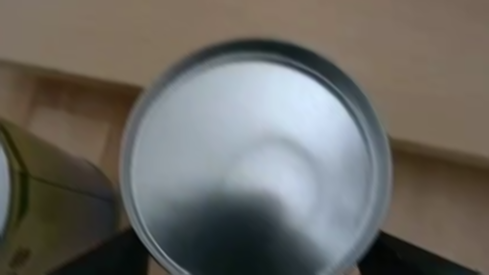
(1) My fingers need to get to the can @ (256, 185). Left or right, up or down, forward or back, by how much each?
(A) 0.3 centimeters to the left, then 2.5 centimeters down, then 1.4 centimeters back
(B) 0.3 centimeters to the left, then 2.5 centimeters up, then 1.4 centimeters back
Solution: (B) 0.3 centimeters to the left, then 2.5 centimeters up, then 1.4 centimeters back
